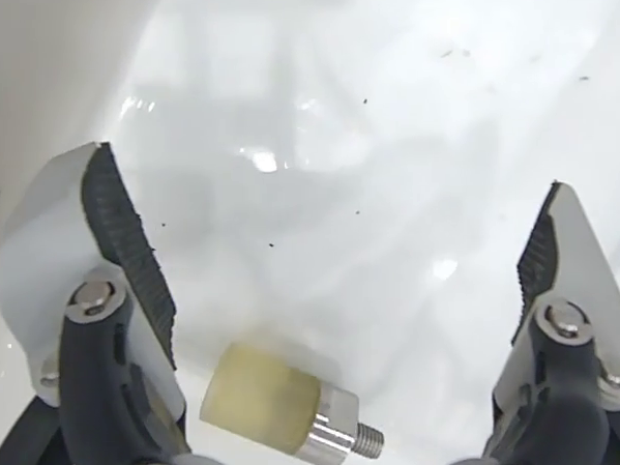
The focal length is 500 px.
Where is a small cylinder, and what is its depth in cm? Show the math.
Pixel: (281, 415)
Endpoints: (280, 453), (311, 375)
Size in the image = √((311 - 280)² + (453 - 375)²) = 84 px
Physical size ≈ 2.6 cm
Distance = focal length · physical size / size in the image = 500 · 2.6 / 84 = 15.5 cm
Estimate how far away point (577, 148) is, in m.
0.164
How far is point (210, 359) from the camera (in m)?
0.164
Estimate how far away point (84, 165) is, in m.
0.099
